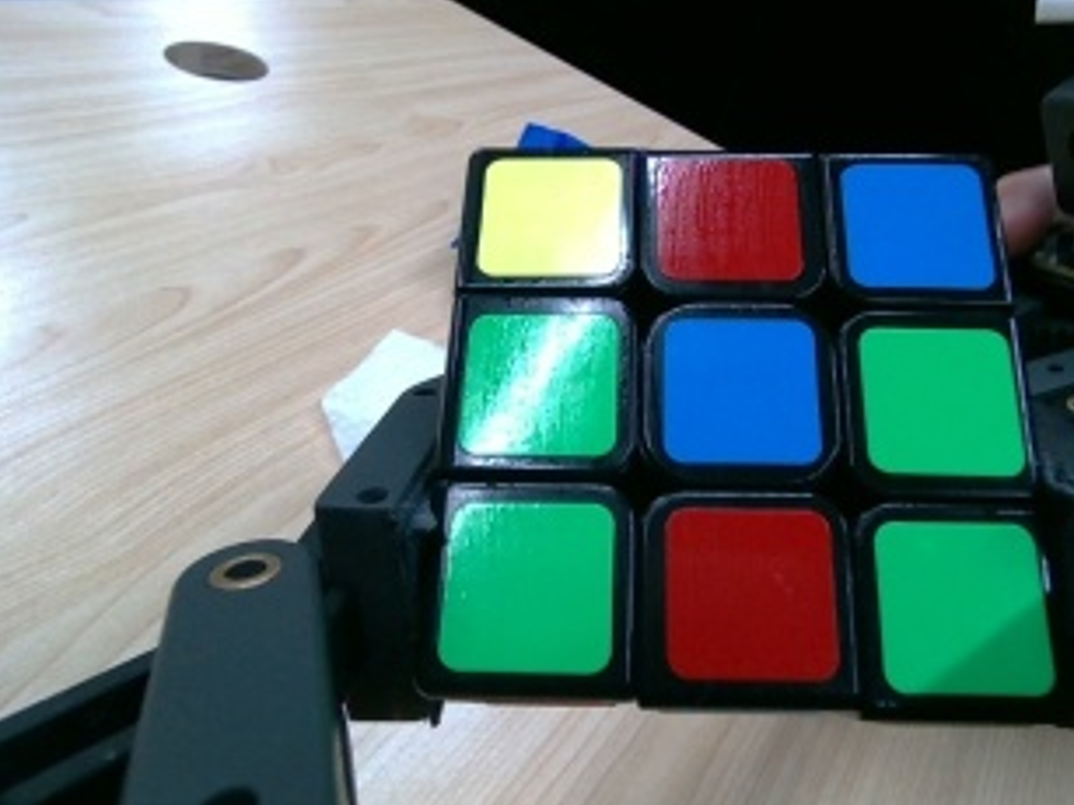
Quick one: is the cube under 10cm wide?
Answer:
Yep
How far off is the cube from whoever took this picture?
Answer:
Around 7.9cm.
